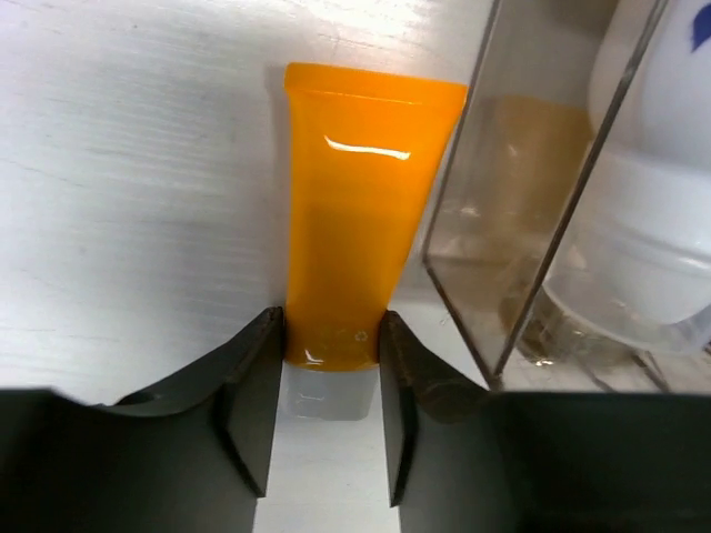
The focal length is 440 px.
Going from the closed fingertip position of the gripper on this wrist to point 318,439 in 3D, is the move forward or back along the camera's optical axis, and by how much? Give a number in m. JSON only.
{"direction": "forward", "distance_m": 0.035}

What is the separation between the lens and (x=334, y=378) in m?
0.140

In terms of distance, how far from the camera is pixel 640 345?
3.48 inches

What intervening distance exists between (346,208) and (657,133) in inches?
2.58

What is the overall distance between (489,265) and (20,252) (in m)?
0.145

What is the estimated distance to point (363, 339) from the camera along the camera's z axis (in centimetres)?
13.3

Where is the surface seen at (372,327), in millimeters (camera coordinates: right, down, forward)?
(8, 17, 132)

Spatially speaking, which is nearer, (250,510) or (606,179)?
(606,179)

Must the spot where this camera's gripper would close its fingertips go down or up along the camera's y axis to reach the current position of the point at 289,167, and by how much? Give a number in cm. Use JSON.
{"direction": "up", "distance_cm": 4.7}

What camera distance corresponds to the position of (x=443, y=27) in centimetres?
11.3

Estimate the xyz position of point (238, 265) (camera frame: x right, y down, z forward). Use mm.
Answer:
(-35, -2, 139)

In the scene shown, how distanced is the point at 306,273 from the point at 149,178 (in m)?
0.052

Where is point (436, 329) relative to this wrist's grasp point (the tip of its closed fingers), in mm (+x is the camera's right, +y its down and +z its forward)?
(39, 5, 14)

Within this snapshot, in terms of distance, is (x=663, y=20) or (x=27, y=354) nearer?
(x=663, y=20)

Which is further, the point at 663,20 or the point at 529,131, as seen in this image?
the point at 529,131

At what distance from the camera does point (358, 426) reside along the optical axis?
18.4cm

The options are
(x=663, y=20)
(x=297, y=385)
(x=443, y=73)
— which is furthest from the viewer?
(x=297, y=385)

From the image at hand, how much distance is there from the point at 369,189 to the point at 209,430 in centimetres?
6.7

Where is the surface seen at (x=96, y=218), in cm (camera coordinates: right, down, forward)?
(-7.3, -1.5, 12.5)

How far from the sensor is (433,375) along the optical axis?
8.8 centimetres

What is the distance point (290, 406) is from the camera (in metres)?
0.151

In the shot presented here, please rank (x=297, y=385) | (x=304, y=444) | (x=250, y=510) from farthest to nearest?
(x=304, y=444) > (x=297, y=385) > (x=250, y=510)

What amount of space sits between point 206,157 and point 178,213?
0.019m

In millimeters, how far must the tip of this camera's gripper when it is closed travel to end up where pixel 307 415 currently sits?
35

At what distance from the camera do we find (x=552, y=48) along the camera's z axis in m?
0.119

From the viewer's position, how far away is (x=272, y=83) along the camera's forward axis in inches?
4.50

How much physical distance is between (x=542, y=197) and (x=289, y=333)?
92mm
